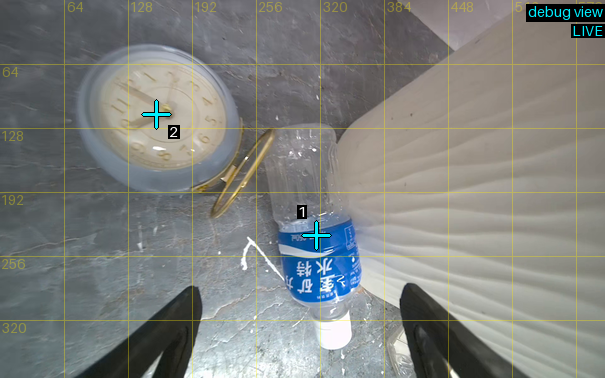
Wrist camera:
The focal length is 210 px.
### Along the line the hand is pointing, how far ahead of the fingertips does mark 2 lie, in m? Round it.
Roughly 0.07 meters.

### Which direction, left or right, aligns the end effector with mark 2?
Left, no doubt.

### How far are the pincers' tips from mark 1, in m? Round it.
Looks like 0.06 meters.

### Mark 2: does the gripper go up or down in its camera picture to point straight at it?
Up, toward mark 2.

